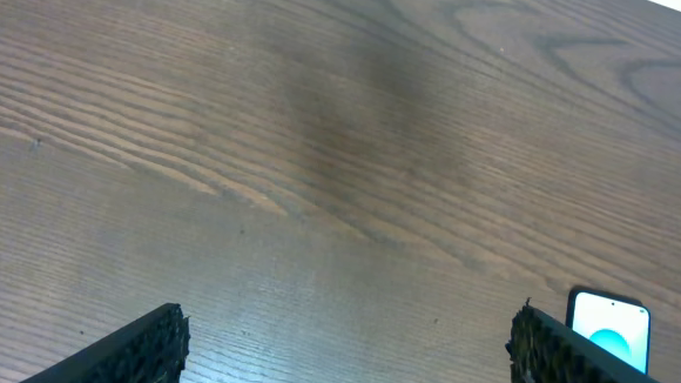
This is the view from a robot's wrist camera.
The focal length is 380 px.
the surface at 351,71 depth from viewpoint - 37 cm
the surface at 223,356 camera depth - 31 cm
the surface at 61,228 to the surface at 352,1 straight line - 34 cm
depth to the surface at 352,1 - 39 cm
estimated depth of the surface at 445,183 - 35 cm
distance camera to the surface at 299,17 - 38 cm
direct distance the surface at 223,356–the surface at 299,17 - 32 cm
